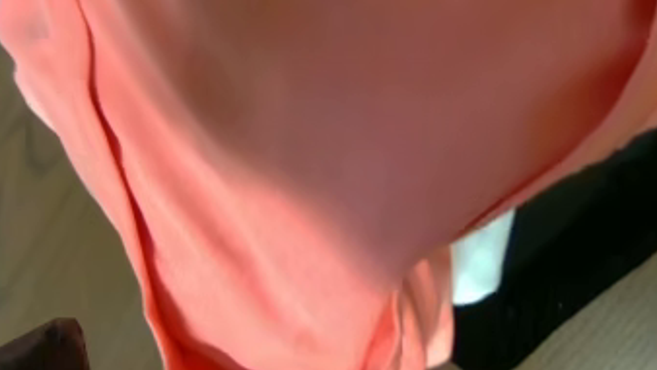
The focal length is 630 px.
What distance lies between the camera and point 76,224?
0.487 m

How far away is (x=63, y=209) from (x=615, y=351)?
0.390 metres

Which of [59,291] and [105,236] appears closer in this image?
[105,236]

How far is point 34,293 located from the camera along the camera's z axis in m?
0.530

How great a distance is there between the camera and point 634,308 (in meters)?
0.292

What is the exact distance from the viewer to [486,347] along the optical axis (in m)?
0.333

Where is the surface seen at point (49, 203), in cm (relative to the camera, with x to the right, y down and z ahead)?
(-20.6, 1.3, 49.8)

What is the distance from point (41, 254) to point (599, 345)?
0.412 meters

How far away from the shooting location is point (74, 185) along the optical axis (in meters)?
0.479

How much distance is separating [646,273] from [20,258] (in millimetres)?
460

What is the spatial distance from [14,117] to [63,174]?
0.063m

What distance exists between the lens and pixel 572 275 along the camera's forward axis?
0.301 meters

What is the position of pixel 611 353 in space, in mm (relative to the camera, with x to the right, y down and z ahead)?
(139, 83, 302)

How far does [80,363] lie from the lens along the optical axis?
0.100 m

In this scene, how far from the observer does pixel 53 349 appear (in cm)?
9.3
